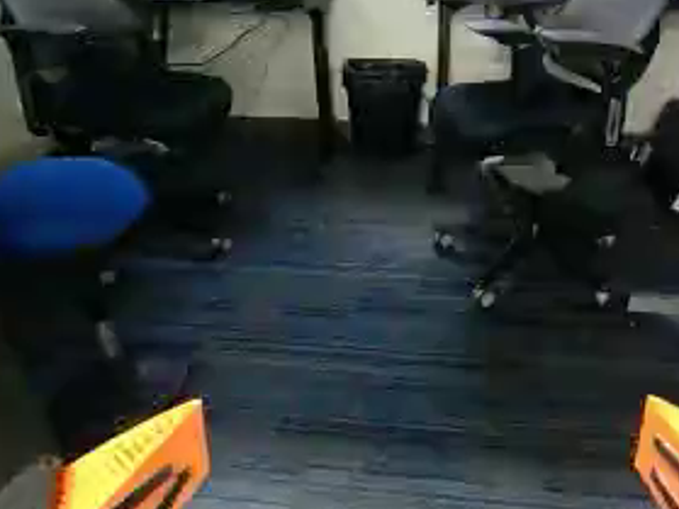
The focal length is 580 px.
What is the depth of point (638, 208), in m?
2.33
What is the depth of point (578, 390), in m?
1.48
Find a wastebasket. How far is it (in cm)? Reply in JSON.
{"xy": [383, 88], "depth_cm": 260.0}
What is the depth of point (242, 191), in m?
2.44
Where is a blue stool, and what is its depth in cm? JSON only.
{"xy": [49, 220], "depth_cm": 103.9}
